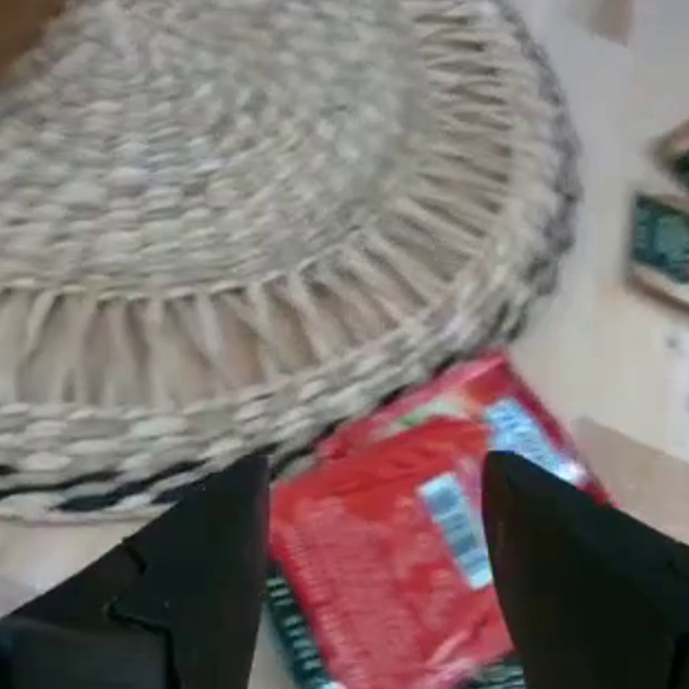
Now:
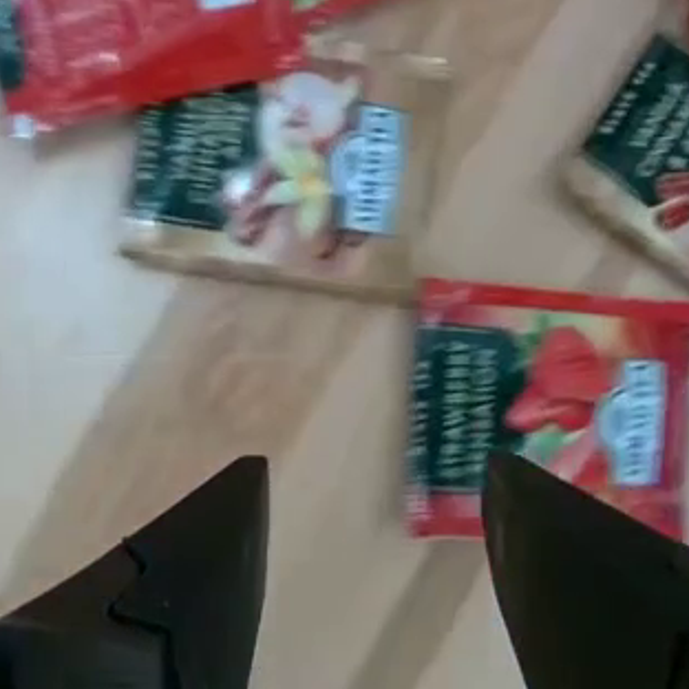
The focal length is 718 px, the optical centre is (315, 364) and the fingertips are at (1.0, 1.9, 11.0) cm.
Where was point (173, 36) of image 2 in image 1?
[454, 619]
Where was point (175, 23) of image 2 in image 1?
[454, 607]
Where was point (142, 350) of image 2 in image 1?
out of view
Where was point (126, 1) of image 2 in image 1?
[410, 596]
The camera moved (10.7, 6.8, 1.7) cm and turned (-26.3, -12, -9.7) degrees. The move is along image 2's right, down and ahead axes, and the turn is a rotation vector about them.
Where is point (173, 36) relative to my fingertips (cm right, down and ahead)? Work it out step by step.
In image 1: (454, 619)
Lens distortion: small
Corrected for the turn = (454, 619) rotated by (26.3, 12, 9.7) degrees = (589, 317)
Parallax in x = 589 - 173 = 416 px
Pixels from centre = 589 - 315 = 274 px
Depth = (focal length * move right - pixels from centre * move ahead) / parallax = (718 * 10.7 - 274 * 1.7) / 416 = (7682.6 - 465.8) / 416 = 7216.8 / 416 = 17.3 cm
Right of the camera = (x - centre x) * depth / focal length = (173 - 315) * 17.3 / 718 = -3.4 cm
Down from the camera = (y - centre y) * depth / focal length = (36 - 364) * 17.3 / 718 = -7.9 cm
From the fingertips = (right, down, depth) - fingertips = (-3.4, -7.9, 17.3) - (1.0, 1.9, 11.0) = (-4.4, -9.8, 6.3) cm
If I closed now, would that point be between the fingertips? no
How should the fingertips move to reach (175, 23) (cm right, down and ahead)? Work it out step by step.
In image 1: (454, 607)
Lens distortion: small
Corrected for the turn = (454, 607) rotated by (26.3, 12, 9.7) degrees = (592, 306)
Parallax in x = 592 - 175 = 417 px
Pixels from centre = 592 - 315 = 277 px
Depth = (focal length * move right - pixels from centre * move ahead) / parallax = (718 * 10.7 - 277 * 1.7) / 417 = (7682.6 - 470.9) / 417 = 7211.7 / 417 = 17.3 cm
Right of the camera = (x - centre x) * depth / focal length = (175 - 315) * 17.3 / 718 = -3.4 cm
Down from the camera = (y - centre y) * depth / focal length = (23 - 364) * 17.3 / 718 = -8.2 cm
From the fingertips = (right, down, depth) - fingertips = (-3.4, -8.2, 17.3) - (1.0, 1.9, 11.0) = (-4.4, -10.1, 6.3) cm
If I closed now, would that point be between the fingertips? no
